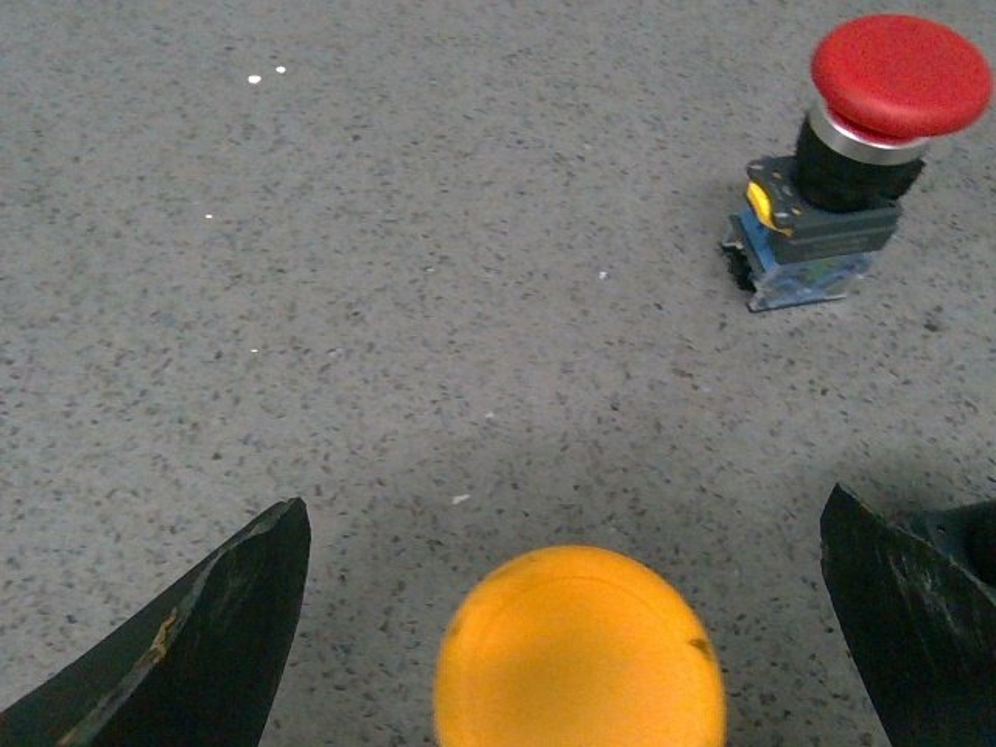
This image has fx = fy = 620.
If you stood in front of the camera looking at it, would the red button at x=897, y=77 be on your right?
No.
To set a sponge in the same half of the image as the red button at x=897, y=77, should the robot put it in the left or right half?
Right.
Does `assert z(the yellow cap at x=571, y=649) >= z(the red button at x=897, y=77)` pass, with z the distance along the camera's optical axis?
No.
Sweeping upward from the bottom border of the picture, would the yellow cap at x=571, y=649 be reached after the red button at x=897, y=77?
No.
